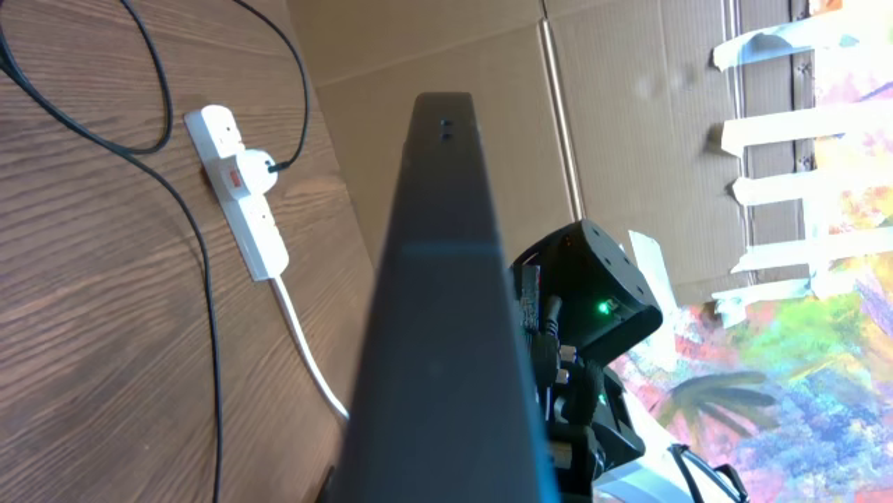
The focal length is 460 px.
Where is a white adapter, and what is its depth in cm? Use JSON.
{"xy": [237, 166], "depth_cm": 48.3}
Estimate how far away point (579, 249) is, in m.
0.227
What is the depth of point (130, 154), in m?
0.407
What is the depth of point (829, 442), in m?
1.039
